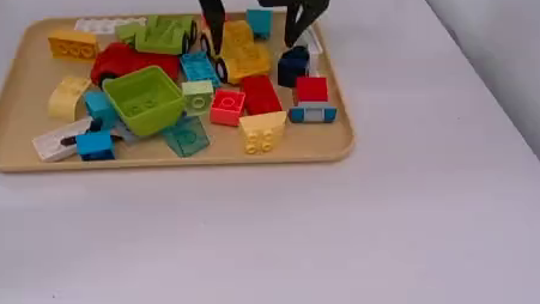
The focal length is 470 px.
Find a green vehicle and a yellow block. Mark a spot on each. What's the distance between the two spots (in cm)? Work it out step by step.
Green vehicle: at (165, 35), depth: about 55.0 cm
Yellow block: at (261, 131), depth: about 45.6 cm
Difference across the image: about 16.0 cm
Depth difference = 55.0 - 45.6 = 9.4 cm
Straight-line distance = sqrt(difference across the image^2 + depth difference^2) = sqrt(16.0^2 + 9.4^2) = 18.6 cm
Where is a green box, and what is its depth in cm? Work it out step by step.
Pixel: (145, 96)
Edges: (120, 115), (173, 82)
Apparent span = sqrt((173 - 120)^2 + (115 - 82)^2) = 62 px
True span: about 6.4 cm
Depth = focal length * true span / apparent span = 470 * 6.4 / 62 = 48.5 cm
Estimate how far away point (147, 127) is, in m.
0.458
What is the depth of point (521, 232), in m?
0.416
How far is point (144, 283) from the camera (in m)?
0.383
